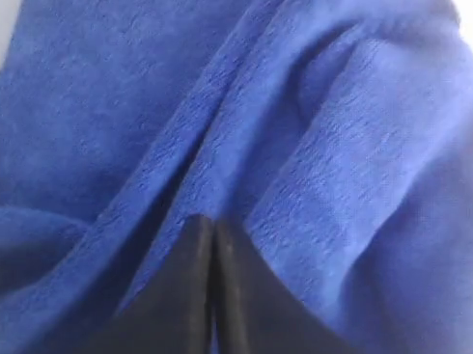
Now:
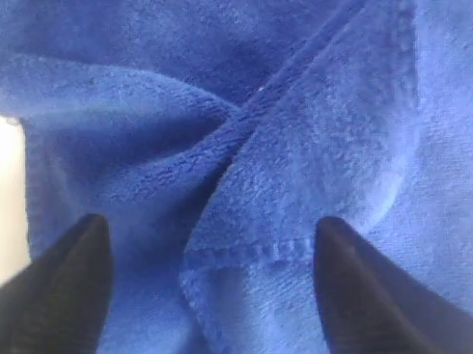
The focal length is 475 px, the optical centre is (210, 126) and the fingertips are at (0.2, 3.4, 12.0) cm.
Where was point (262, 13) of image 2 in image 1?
[118, 142]
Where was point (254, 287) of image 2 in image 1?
out of view
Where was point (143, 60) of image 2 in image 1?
[15, 197]
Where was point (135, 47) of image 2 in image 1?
[8, 186]
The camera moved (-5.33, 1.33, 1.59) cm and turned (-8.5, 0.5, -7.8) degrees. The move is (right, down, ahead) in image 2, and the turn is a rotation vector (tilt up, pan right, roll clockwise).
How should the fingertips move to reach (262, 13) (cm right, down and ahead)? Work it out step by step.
Same point in image 1: (118, 142)
Lens distortion: small
Corrected for the turn = (118, 142) rotated by (8.5, -0.5, 7.8) degrees = (116, 58)
Parallax in x = 116 - 262 = -146 px
Pixels from centre = 116 - 210 = -94 px
Depth = (focal length * move right - pixels from centre * move ahead) / parallax = (475 * (-5.33) - (-94) * 1.59) / (-146) = (-2531.75 - (-149.46)) / (-146) = -2382.29 / (-146) = 16.3 cm
Right of the camera = (x - centre x) * depth / focal length = (262 - 210) * 16.3 / 475 = 1.8 cm
Down from the camera = (y - centre y) * depth / focal length = (13 - 126) * 16.3 / 475 = -3.9 cm
From the fingertips = (right, down, depth) - fingertips = (1.8, -3.9, 16.3) - (0.2, 3.4, 12.0) = (1.6, -7.3, 4.3) cm
If I closed now, would that point be between the fingertips? no
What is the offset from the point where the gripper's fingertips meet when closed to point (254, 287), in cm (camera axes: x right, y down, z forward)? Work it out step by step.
Same point in image 1: out of view, so can't triangulate
Depth: about 15.1 cm
Right of the camera = (x - centre x) * depth / focal length = (254 - 210) * 15.1 / 475 = 1.4 cm
Down from the camera = (y - centre y) * depth / focal length = (287 - 126) * 15.1 / 475 = 5.1 cm
From the fingertips = (right, down, depth) - fingertips = (1.4, 5.1, 15.1) - (0.2, 3.4, 12.0) = (1.2, 1.7, 3.1) cm
If I closed now, would that point be between the fingertips? no
